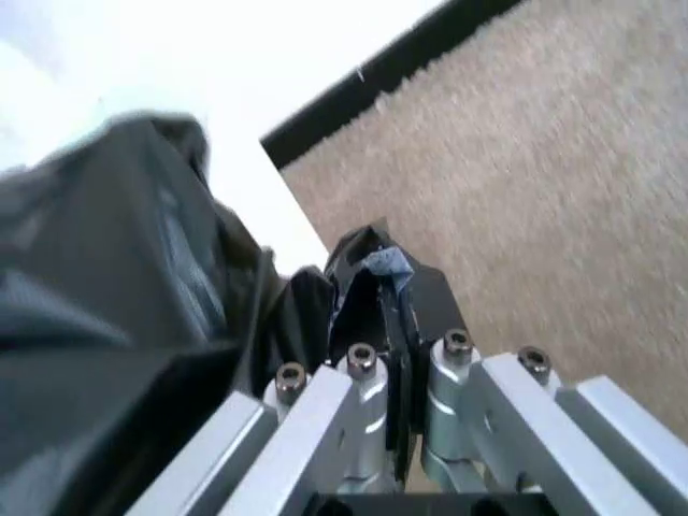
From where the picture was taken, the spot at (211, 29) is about 16.7 inches away.
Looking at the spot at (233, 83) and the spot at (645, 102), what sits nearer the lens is the spot at (645, 102).
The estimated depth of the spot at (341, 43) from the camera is 17.9 inches.
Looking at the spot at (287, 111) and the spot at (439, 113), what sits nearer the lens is the spot at (439, 113).
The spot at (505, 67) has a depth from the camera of 16.2 inches.
